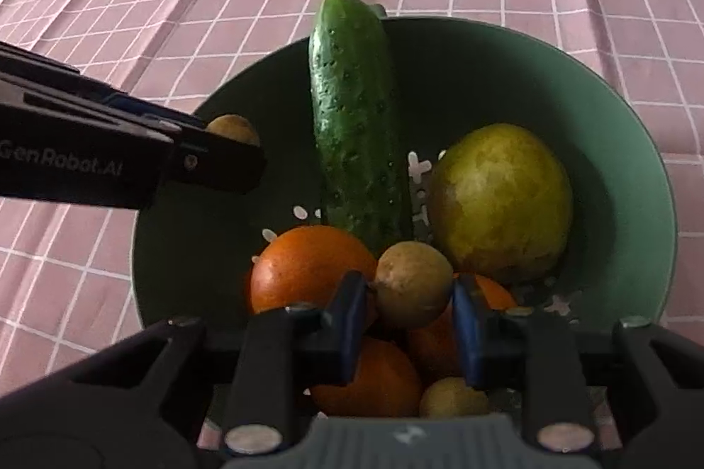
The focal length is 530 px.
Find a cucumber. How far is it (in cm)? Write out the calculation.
Pixel: (357, 128)
Endpoints: (314, 129), (400, 120)
Size in the image = √((400 - 314)² + (129 - 120)²) = 86 px
True size ≈ 3.5 cm
Depth = focal length · true size / size in the image = 530 · 3.5 / 86 = 21.6 cm
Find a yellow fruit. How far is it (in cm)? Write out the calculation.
Pixel: (499, 195)
Endpoints: (429, 182), (571, 222)
Size in the image = √((571 - 429)² + (222 - 182)²) = 148 px
True size ≈ 6.0 cm
Depth = focal length · true size / size in the image = 530 · 6.0 / 148 = 21.5 cm
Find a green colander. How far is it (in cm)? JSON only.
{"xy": [464, 77], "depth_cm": 24.5}
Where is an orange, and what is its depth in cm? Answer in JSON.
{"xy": [385, 387], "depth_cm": 17.0}
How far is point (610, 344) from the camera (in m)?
0.088
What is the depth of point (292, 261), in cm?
16.8
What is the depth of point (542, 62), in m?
0.221
